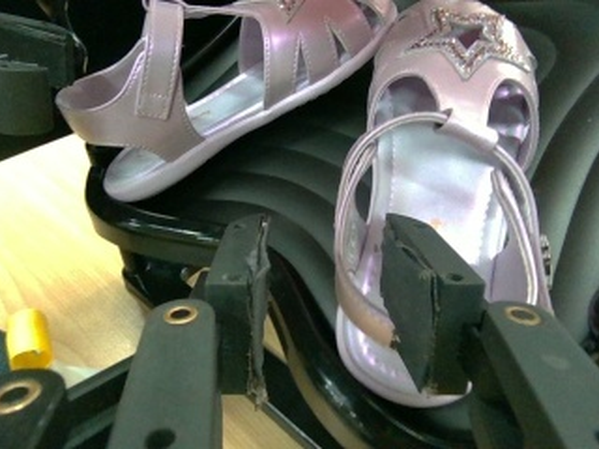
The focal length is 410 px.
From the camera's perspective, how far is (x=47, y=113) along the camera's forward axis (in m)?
0.14

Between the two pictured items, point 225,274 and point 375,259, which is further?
point 375,259

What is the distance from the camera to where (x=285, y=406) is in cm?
23.3

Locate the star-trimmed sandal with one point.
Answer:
(446, 141)

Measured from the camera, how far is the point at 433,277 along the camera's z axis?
7.6cm

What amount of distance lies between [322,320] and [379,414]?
0.130 ft

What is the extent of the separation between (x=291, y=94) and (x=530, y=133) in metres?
0.11

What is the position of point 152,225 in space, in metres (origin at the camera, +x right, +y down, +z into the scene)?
(-0.074, 0.000, 0.201)

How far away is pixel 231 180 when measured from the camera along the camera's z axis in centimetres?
22.0

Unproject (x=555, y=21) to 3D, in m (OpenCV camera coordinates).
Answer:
(0.132, -0.105, 0.211)

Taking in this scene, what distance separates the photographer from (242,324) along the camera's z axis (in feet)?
0.25

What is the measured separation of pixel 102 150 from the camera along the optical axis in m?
0.23

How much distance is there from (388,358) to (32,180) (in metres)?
0.42

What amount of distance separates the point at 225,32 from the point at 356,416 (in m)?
0.25

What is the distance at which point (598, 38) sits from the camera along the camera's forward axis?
0.20 meters

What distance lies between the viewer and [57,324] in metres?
0.28

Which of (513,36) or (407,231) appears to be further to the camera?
(513,36)

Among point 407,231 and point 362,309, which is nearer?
point 407,231
